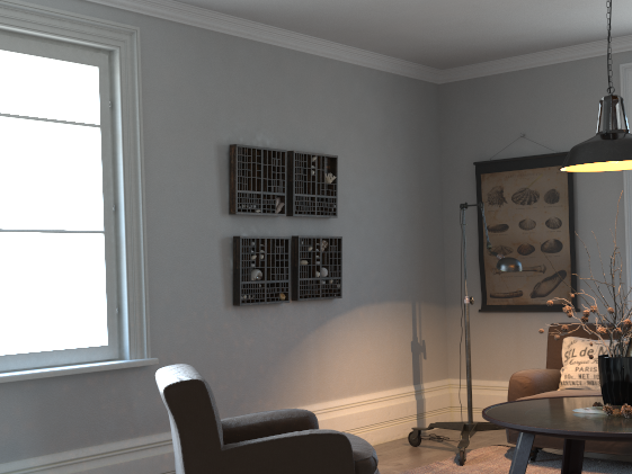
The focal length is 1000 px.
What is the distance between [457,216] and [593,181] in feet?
3.57

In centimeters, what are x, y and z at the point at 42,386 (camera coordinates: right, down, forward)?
(-134, 73, 479)

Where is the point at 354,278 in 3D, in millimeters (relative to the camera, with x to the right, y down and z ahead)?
(261, 288, 6899)

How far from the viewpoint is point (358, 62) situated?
704 cm

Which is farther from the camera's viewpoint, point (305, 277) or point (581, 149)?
point (305, 277)

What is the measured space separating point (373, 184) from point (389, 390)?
58.1 inches

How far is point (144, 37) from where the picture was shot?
17.9 feet

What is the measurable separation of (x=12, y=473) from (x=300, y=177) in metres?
2.68

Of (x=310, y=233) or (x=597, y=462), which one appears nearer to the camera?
(x=597, y=462)

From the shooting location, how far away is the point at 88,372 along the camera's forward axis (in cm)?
494

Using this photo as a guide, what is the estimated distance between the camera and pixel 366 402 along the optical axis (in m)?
6.90

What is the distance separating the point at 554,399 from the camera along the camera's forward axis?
539 centimetres

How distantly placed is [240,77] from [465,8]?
54.8 inches

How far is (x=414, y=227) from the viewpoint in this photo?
753cm

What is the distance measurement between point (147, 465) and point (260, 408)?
1006mm

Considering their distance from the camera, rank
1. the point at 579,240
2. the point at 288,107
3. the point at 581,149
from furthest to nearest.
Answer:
the point at 579,240, the point at 288,107, the point at 581,149

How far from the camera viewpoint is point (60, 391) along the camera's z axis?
4877 mm

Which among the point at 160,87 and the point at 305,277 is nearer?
the point at 160,87

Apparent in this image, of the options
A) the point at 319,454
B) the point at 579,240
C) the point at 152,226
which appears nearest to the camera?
the point at 319,454

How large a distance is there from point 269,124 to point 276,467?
280 cm

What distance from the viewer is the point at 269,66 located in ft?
20.7

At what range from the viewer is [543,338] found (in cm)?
734

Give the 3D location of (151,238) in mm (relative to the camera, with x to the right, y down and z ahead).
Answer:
(-900, 6, 5422)
